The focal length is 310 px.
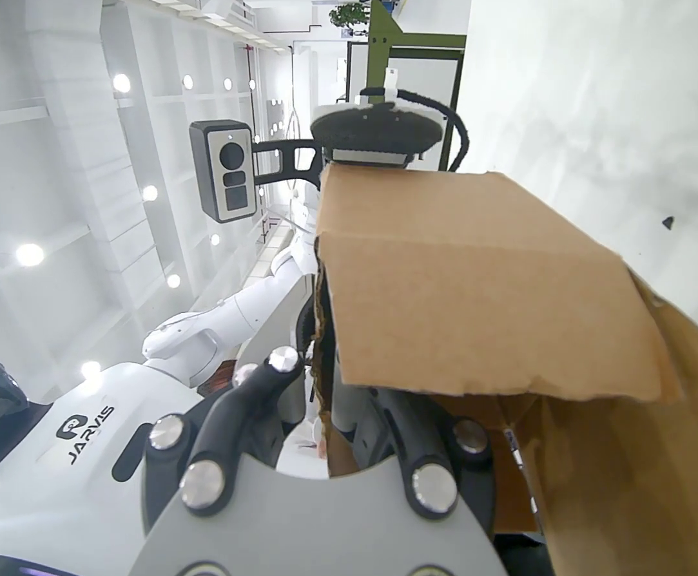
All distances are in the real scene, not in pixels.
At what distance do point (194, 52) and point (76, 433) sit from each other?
5.694m

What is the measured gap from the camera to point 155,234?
435.3 cm

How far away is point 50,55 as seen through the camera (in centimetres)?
254.4

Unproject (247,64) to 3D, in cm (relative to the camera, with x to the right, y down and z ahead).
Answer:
(-191.9, -422.7, 531.2)

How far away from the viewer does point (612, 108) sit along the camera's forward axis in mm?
207

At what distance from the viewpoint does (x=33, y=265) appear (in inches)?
115.92

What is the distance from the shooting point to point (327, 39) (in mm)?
4593

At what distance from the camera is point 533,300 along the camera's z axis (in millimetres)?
65

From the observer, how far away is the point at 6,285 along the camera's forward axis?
8.950 ft

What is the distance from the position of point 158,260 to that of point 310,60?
4.127 metres

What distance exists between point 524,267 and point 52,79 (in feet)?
14.985

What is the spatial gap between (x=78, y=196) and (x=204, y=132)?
448.9 centimetres

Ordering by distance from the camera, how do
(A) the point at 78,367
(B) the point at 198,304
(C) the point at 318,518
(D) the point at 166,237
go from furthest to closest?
(B) the point at 198,304, (D) the point at 166,237, (A) the point at 78,367, (C) the point at 318,518

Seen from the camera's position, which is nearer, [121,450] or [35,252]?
[121,450]

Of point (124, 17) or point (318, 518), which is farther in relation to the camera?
point (124, 17)

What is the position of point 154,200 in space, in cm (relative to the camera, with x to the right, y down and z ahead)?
(-278.8, -125.9, 412.3)

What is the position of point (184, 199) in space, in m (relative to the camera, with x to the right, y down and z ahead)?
(-2.519, -1.354, 4.441)

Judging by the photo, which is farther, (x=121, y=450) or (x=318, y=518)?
(x=121, y=450)

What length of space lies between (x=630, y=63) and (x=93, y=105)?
469.9 cm

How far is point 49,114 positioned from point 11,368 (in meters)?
2.734

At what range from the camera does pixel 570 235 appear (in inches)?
3.12

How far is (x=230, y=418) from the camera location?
0.067 m

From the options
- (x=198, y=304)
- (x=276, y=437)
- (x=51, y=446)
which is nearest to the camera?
(x=276, y=437)
